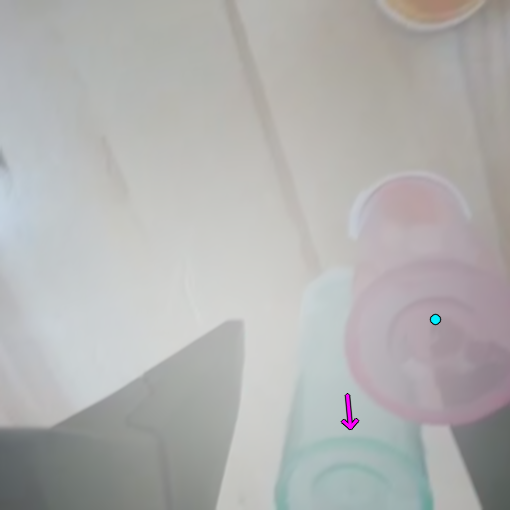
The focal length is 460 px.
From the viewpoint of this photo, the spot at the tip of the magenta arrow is 3 inches away.
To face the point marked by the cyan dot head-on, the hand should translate 0 inches to the right and 1 inch up.
